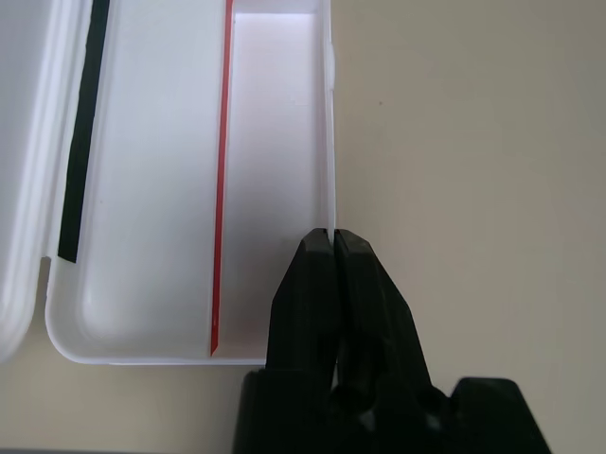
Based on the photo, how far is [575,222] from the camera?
0.12 meters

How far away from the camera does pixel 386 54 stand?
13.8cm

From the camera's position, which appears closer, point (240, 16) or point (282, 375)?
point (282, 375)

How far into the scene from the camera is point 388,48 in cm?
13.8

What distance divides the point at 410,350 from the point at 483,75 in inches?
4.36

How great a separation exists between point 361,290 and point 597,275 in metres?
0.09

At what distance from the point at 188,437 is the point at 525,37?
0.589 ft

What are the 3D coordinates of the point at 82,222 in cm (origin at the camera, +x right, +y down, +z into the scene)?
(-7.2, -0.2, 12.2)

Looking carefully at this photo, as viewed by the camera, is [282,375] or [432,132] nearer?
[282,375]

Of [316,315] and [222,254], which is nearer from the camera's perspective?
[316,315]

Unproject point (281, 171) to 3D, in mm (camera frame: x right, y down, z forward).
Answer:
(-7, -19, 125)

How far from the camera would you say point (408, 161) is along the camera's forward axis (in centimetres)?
12.9

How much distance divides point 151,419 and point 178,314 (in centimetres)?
3.3

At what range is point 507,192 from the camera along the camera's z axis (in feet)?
0.41

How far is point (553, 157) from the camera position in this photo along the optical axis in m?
0.13

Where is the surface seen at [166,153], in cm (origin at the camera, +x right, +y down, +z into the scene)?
(-4.6, -2.5, 12.7)

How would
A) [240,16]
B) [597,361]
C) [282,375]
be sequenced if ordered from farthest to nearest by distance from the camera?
[240,16] > [597,361] > [282,375]

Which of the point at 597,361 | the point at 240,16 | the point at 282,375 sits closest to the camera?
the point at 282,375

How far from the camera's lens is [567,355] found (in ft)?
0.37

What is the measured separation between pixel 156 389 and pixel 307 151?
89 mm

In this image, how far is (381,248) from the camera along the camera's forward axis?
12.2 centimetres

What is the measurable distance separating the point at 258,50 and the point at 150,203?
67mm

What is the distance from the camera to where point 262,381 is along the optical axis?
0.200ft
